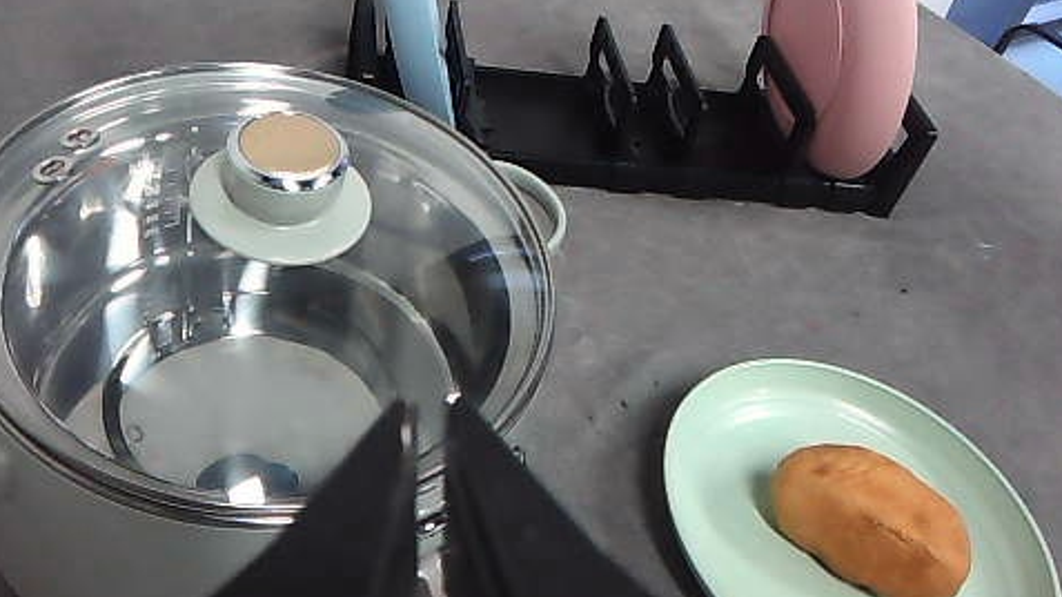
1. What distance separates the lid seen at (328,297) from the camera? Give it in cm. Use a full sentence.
The distance from the camera to the lid seen at (328,297) is 53.1 cm.
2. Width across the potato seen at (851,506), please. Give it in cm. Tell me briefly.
The potato seen at (851,506) measures 6.3 cm across.
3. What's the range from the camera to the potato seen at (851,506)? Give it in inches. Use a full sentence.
The potato seen at (851,506) has a depth from the camera of 19.3 in.
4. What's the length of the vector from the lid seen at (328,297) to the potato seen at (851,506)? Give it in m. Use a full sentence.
The real-world distance between the lid seen at (328,297) and the potato seen at (851,506) is approximately 0.278 m.
